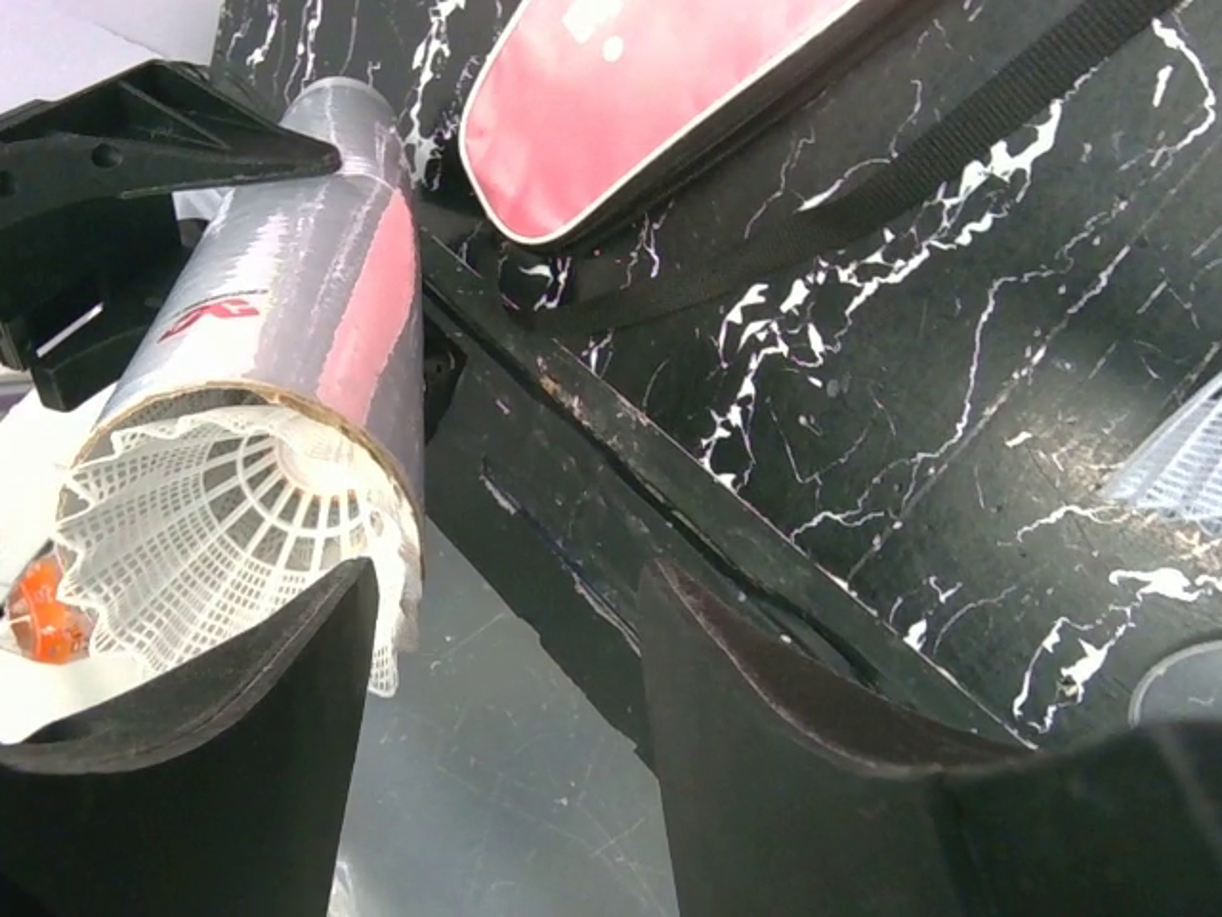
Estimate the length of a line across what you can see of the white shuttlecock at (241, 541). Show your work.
Real span ≈ 5.9 cm
Endpoints: (58, 525), (416, 558)
Span in the image = √((416 − 58)² + (558 − 525)²) = 360 px
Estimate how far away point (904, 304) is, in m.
0.308
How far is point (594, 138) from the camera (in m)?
0.375
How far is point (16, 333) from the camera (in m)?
0.286
